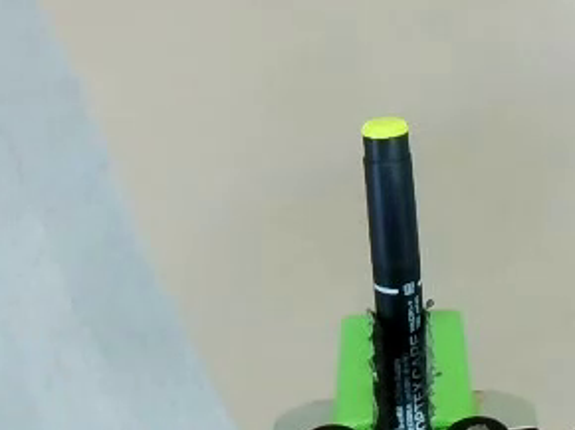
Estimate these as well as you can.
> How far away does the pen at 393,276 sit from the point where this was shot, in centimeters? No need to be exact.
14cm from the camera.
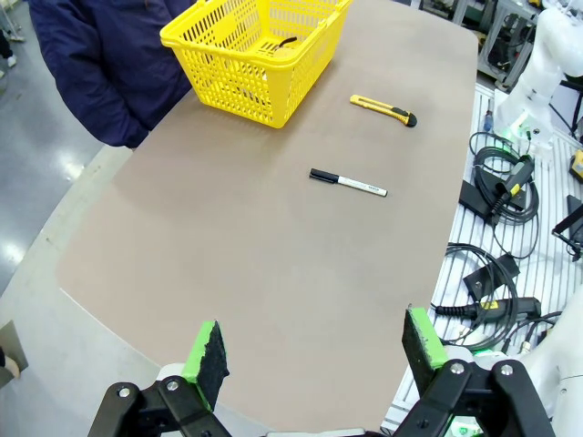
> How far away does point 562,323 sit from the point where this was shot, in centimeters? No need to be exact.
35cm from the camera.
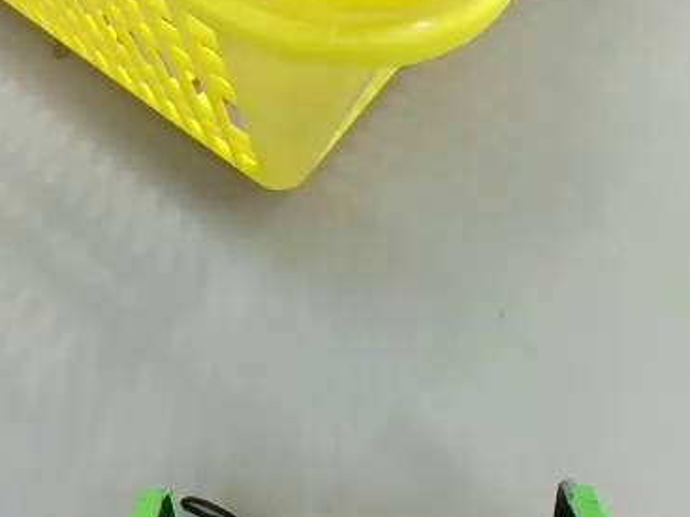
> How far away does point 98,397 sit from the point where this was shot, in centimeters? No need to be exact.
24cm from the camera.
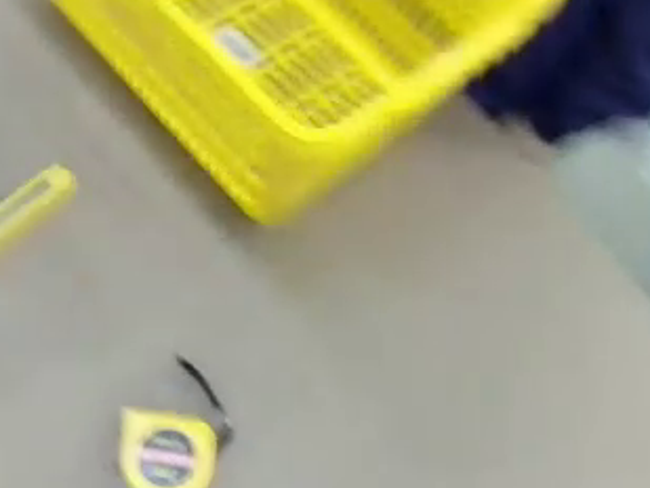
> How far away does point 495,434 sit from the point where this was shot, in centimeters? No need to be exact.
55cm from the camera.
